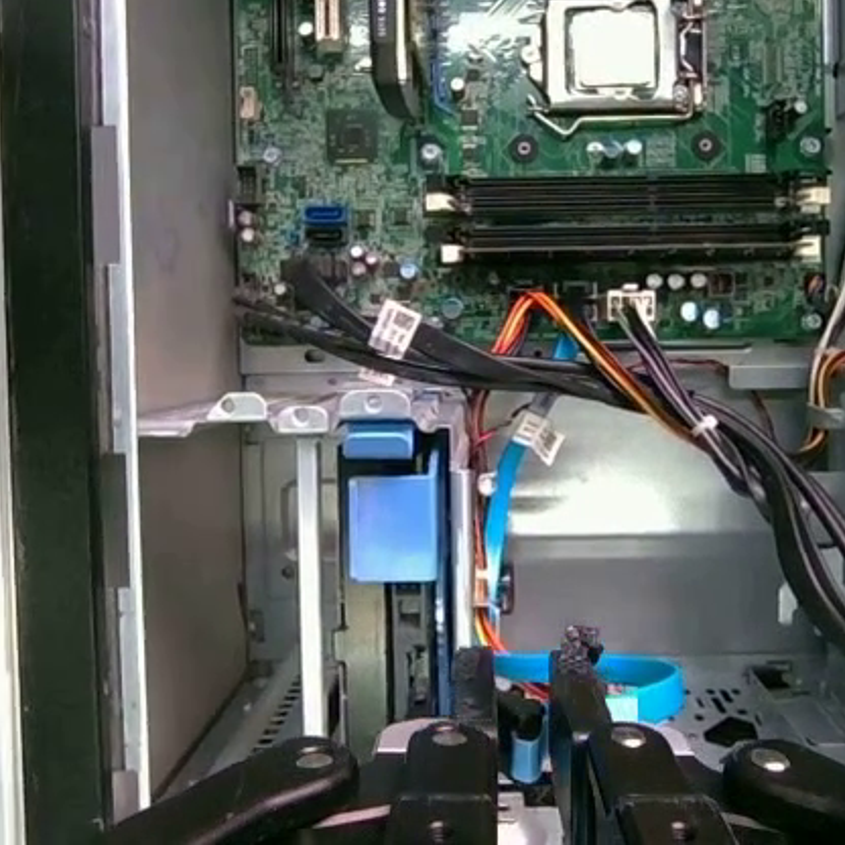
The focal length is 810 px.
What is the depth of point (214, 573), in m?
0.310
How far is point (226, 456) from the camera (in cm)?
33.2
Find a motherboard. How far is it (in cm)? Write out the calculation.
Location: (518, 78)
Edges: (238, 106), (823, 106)
Apparent size = 823 - 238 = 585 px
Actual size ≈ 24.3 cm
Distance from the camera = focal length × actual size / apparent size = 810 × 24.3 / 585 = 33.6 cm
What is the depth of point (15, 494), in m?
0.182
